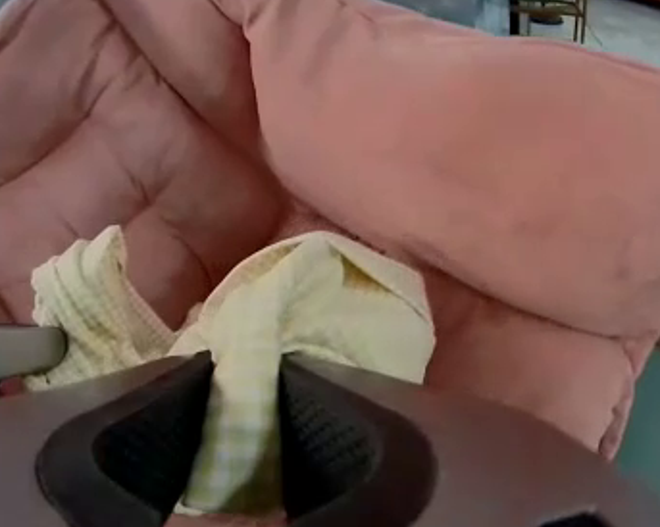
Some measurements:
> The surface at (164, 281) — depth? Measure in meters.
0.313
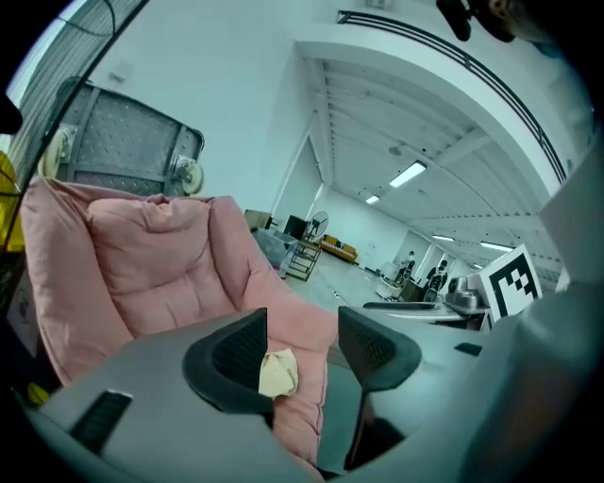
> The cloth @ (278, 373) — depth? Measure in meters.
0.367
